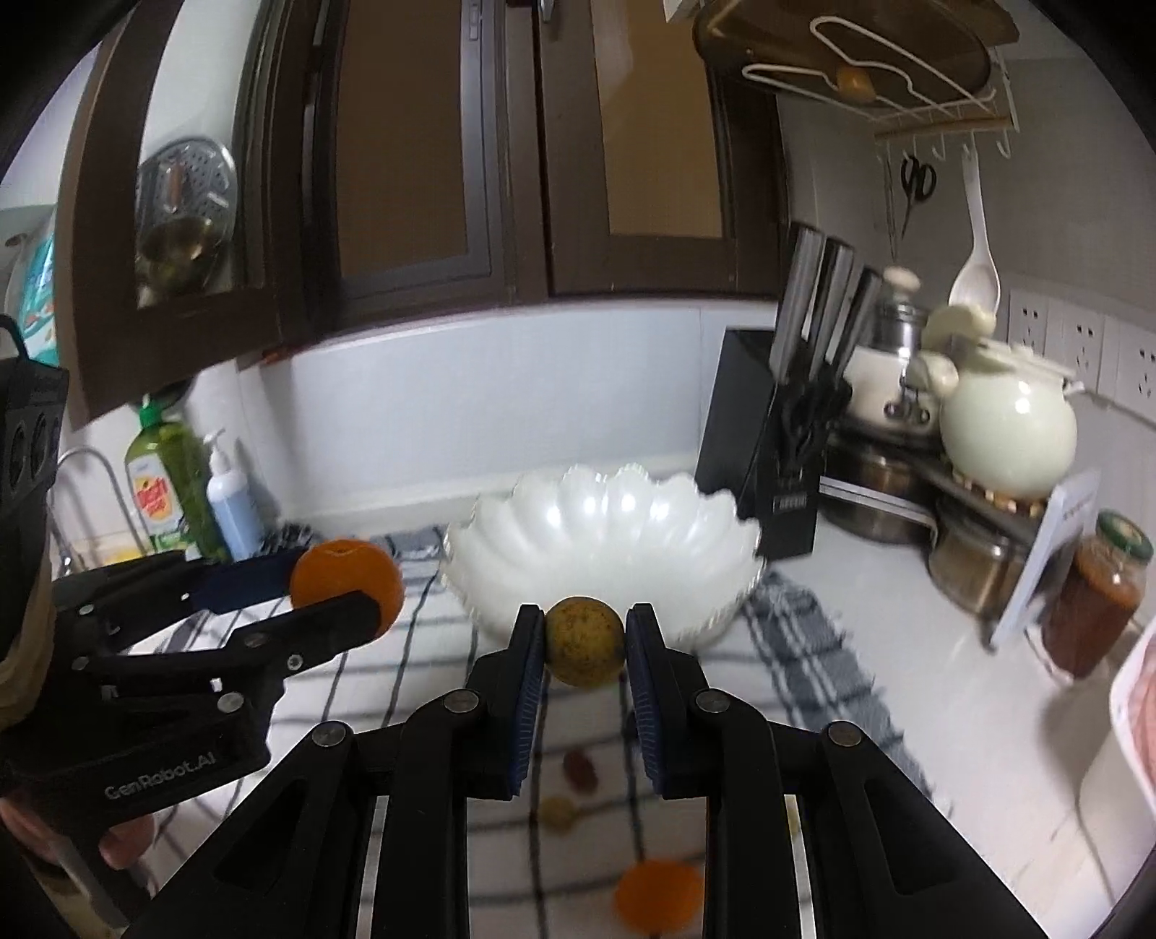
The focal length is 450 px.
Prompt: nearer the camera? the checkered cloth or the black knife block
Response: checkered cloth

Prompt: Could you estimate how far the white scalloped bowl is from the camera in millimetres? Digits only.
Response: 484

